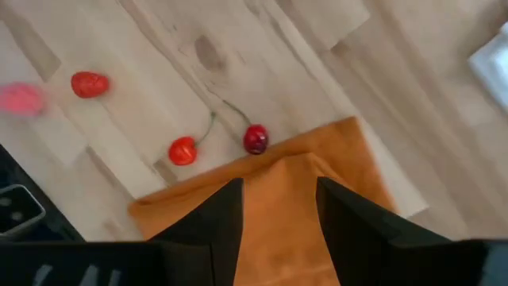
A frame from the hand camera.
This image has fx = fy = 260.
Approach-axis distance from fingertips to the pink ball, please. In mm, please. A rough figure will do. Use a full sentence.
For the fingertips to be even with the pink ball, the arm must advance 138 millimetres.

Approach-axis distance from fingertips to the red cherry at pixel (x=256, y=134), please. In mm, please. A rough figure will do. Use a full sentence.
For the fingertips to be even with the red cherry at pixel (x=256, y=134), the arm must advance 95 millimetres.

Give me the in-plane correction for aiming the gripper at the pink ball. In mm, please. A rough figure will do. Use a full sentence.
For a straight-on approach to the pink ball, shift the end effector 231 millimetres to the left and 10 millimetres up.

How much lateral travel brings the tool tip in line with the red cherry at pixel (x=256, y=134) in mm? A rough figure will do. Use a full sentence.
The horizontal offset in the image from the tool tip to the red cherry at pixel (x=256, y=134) is 13 millimetres to the left.

